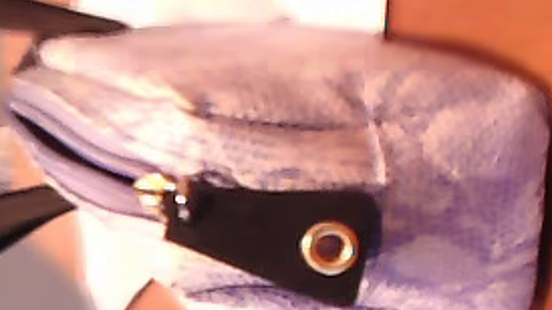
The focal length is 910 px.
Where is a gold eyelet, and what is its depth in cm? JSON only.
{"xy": [313, 248], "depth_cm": 16.2}
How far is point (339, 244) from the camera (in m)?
0.16
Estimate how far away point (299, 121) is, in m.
0.17
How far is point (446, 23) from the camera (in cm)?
22.9
